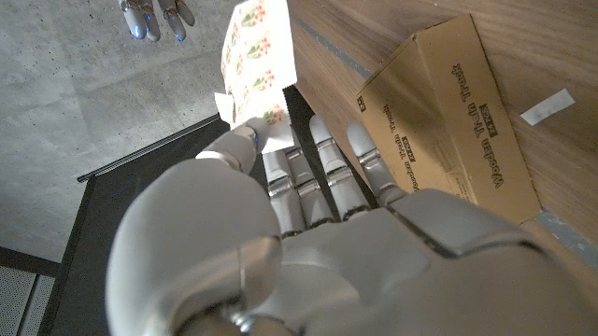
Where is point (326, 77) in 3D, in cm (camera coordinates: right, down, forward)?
(8.5, -23.7, 55.3)

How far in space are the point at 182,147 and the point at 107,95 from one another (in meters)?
0.32

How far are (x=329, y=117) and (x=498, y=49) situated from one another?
0.44 m

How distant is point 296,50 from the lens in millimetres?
689

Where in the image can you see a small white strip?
(544,106)

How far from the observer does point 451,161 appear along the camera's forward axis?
211 millimetres

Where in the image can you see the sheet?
[257, 64]

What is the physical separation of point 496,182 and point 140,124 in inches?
43.90

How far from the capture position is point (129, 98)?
81.0 centimetres

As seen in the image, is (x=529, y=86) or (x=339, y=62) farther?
(x=339, y=62)

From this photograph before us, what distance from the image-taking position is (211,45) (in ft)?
2.64

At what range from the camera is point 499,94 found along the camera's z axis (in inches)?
8.24

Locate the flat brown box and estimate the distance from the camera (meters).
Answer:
(448, 111), 0.202 meters

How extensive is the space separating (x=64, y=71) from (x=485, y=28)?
108.5cm

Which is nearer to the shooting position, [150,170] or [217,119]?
[150,170]

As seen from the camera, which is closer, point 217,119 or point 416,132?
point 416,132

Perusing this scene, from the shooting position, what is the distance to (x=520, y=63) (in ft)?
0.61

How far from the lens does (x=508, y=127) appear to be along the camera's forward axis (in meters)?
0.21

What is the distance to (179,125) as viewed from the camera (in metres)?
0.95

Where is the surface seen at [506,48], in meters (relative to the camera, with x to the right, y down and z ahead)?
(0.197, -0.107, 0.193)
